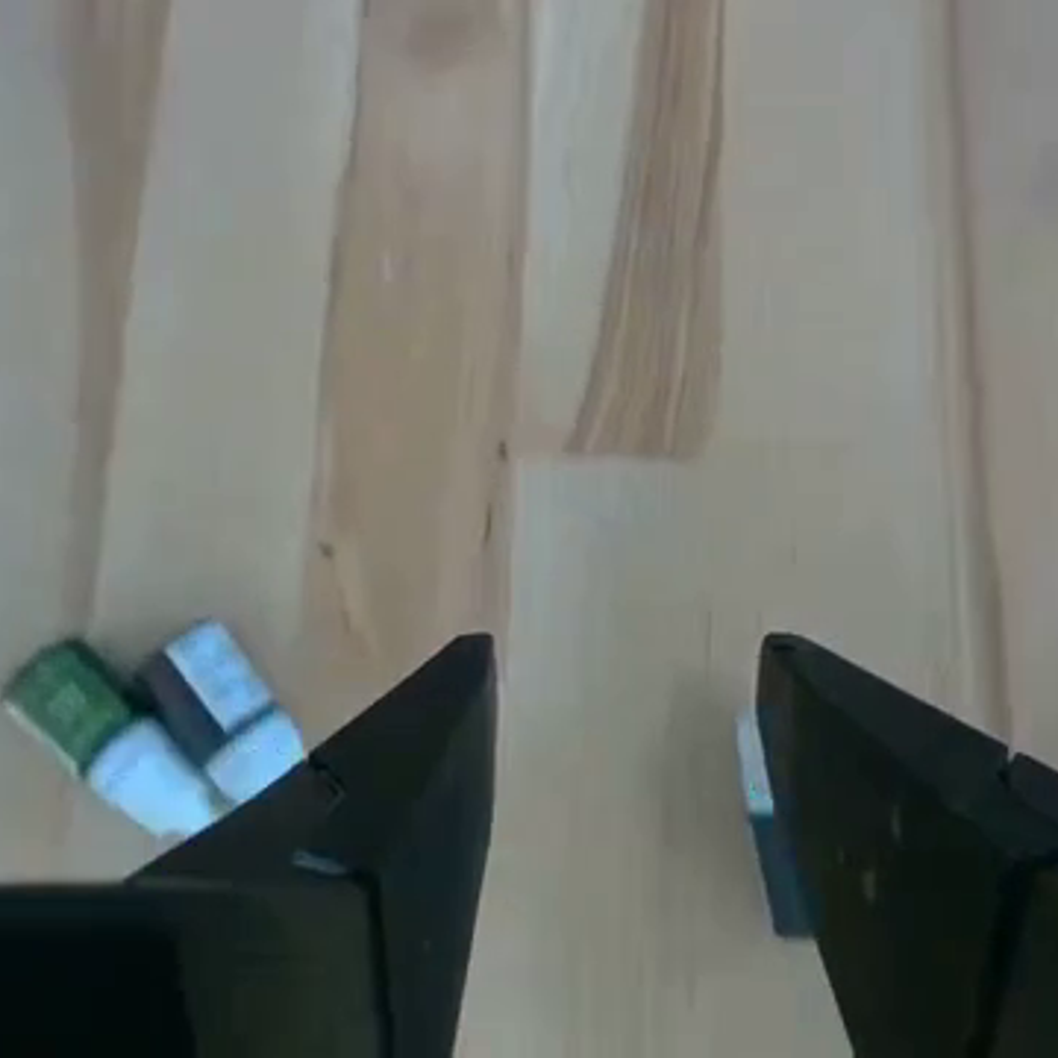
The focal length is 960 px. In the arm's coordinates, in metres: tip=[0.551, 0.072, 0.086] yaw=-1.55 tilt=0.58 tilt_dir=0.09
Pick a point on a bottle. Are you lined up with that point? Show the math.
Bottle: at (69, 706)
Where the gripper would land: (629, 713)
Error right in the picture ≈ -0.104 m
Error up in the picture ≈ -0.001 m
Picture right, in the arm's axes = (cos(yaw), sin(yaw)) = (cos(-1.55), sin(-1.55)) = (0.021, -1.000)
Picture up, in the arm's axes = (-sin(yaw), cos(yaw)) = (1.000, 0.021)
Move = error right · picture right + error up · picture up = -0.104 · (0.021, -1.000) + (-0.001) · (1.000, 0.021) = (-0.003, 0.104) m
Target = tip + move = (0.551, 0.072) + (-0.003, 0.104) = (0.548, 0.176) m
Length of the move = √((-0.003)² + 0.104²) = 0.104 m
Lined up (within 0.02 m)? 0.104 ≥ 0.02, so no
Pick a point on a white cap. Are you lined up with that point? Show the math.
White cap: at (139, 774)
Where the gripper would land: (629, 713)
Error right in the picture ≈ -0.091 m
Error up in the picture ≈ -0.012 m
Picture right, in the arm's axes = (cos(yaw), sin(yaw)) = (cos(-1.55), sin(-1.55)) = (0.021, -1.000)
Picture up, in the arm's axes = (-sin(yaw), cos(yaw)) = (1.000, 0.021)
Move = error right · picture right + error up · picture up = -0.091 · (0.021, -1.000) + (-0.012) · (1.000, 0.021) = (-0.014, 0.091) m
Target = tip + move = (0.551, 0.072) + (-0.014, 0.091) = (0.537, 0.163) m
Length of the move = √((-0.014)² + 0.091²) = 0.092 m
Lined up (within 0.02 m)? 0.092 ≥ 0.02, so no
